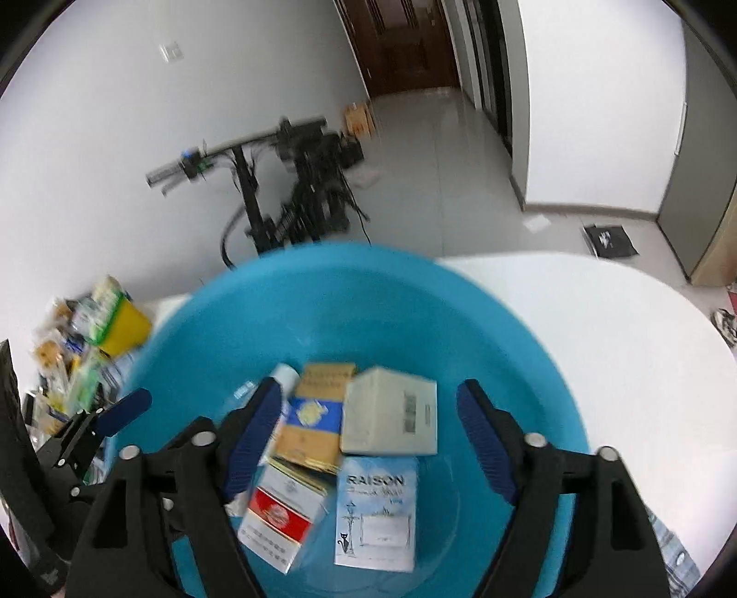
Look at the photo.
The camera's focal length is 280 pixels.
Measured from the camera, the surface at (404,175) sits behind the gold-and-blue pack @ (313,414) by 60.0 inches.
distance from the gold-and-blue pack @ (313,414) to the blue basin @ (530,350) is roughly 6.4 inches
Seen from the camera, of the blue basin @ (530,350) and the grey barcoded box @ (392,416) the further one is the grey barcoded box.
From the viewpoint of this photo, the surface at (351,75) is 94.8 inches away.
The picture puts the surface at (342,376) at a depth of 8.8 inches.
